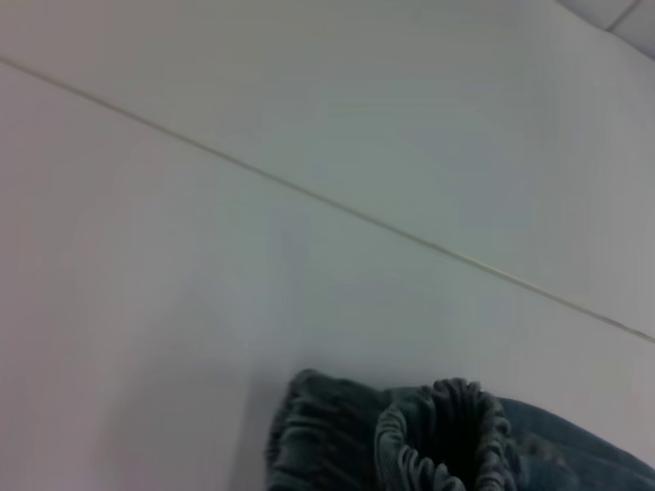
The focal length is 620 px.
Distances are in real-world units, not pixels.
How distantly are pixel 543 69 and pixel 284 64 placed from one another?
35.9 cm

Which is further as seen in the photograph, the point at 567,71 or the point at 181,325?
the point at 567,71

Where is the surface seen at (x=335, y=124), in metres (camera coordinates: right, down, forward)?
(0.009, -0.079, 0.395)

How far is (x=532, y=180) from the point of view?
1.600 feet

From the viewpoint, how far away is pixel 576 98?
0.648 m

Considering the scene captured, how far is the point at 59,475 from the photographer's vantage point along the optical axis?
0.199 m

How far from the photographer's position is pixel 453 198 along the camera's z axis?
16.26 inches

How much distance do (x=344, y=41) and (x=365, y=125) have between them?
0.091m

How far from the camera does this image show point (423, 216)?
38.5 cm

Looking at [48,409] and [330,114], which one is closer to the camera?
[48,409]

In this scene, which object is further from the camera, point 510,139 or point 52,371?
point 510,139

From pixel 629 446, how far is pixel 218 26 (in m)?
0.347

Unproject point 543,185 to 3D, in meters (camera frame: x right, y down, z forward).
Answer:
(0.175, -0.049, 0.492)

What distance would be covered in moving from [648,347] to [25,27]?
423 mm

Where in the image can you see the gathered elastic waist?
[440, 431]

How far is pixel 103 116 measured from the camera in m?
0.299

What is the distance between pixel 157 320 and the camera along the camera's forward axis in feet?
0.816

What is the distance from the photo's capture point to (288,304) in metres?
0.288
